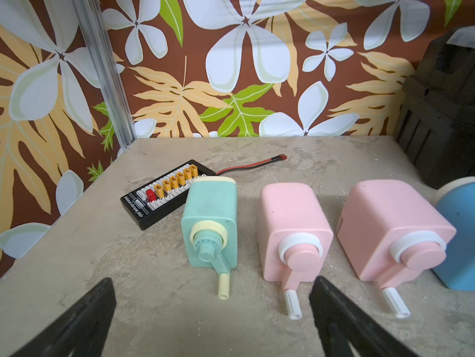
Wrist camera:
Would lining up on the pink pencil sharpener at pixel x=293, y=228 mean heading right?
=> Yep
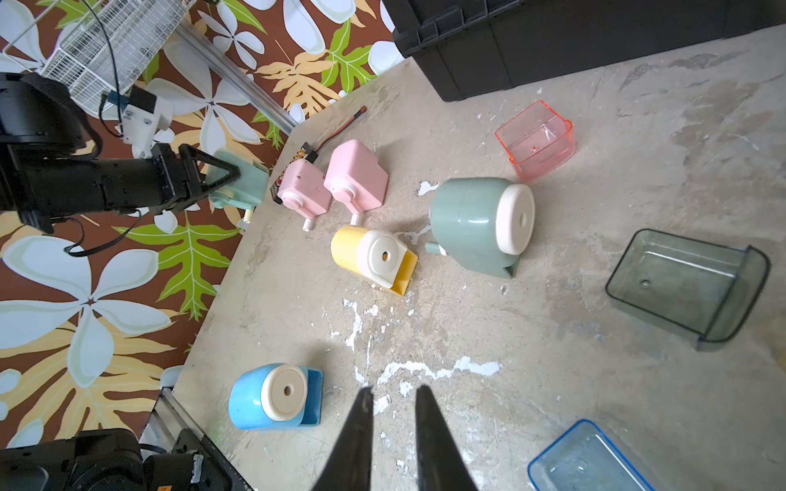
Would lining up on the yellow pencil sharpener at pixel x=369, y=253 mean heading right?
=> Nope
